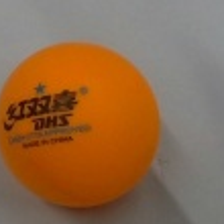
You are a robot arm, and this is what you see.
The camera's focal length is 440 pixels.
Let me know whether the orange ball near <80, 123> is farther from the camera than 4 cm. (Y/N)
Y
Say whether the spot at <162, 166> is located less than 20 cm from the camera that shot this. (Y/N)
Y
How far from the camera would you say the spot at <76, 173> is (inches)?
The camera is 3.8 in from the spot at <76, 173>.
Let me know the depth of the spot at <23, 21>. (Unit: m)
Close to 0.142 m.
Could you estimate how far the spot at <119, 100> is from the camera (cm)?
It's roughly 9.7 cm from the lens.
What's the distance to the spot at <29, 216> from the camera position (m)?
The spot at <29, 216> sits about 0.119 m away.
